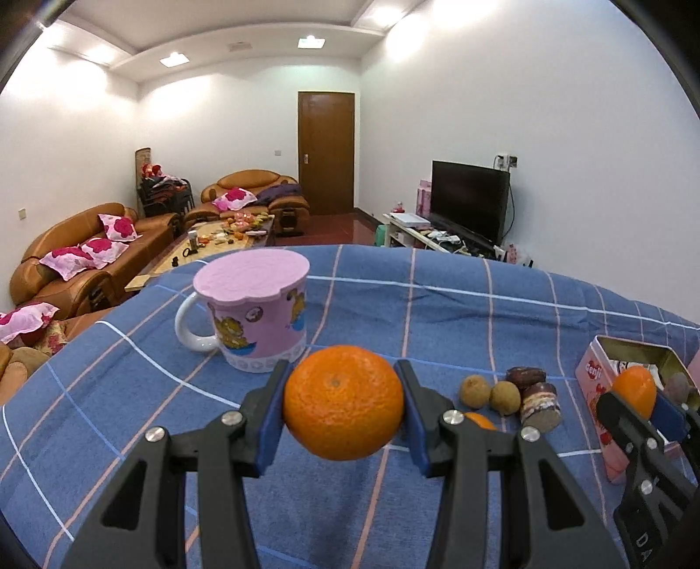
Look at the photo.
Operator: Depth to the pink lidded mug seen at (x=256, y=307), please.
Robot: ~18.8 centimeters
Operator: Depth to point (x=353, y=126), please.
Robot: ~364.8 centimeters
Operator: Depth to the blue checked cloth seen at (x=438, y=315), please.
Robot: ~27.0 centimeters
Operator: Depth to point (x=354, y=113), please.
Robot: ~354.4 centimeters
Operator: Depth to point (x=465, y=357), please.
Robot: ~23.5 centimeters
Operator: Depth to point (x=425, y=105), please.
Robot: ~194.0 centimeters
